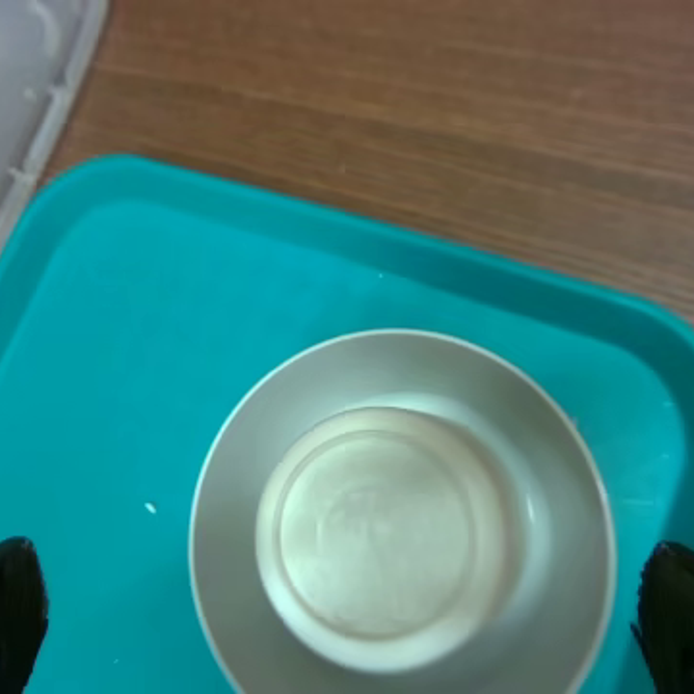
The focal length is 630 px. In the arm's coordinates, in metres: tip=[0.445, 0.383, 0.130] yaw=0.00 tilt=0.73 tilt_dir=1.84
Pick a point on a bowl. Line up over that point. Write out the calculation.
Bowl: pixel (403, 531)
Spot straight below the gripper: (422, 543)
Error right in the picture: about -0.006 m
Error up in the picture: about 0.004 m
Picture right, in the arm's axes = (cos(yaw), sin(yaw)) = (cos(0.00), sin(0.00)) = (1.000, 0.000)
Picture up, in the arm's axes = (-sin(yaw), cos(yaw)) = (0.000, 1.000)
Move = error right * picture right + error up * picture up = -0.006 * (1.000, 0.000) + 0.004 * (0.000, 1.000) = (-0.006, 0.004) m
New position = tip + move = (0.445, 0.383) + (-0.006, 0.004) = (0.439, 0.387) m
Distance to move = sqrt((-0.006)^2 + 0.004^2) = 0.007 m
Already lined up (within 0.02 m)? 0.007 < 0.02, so yes
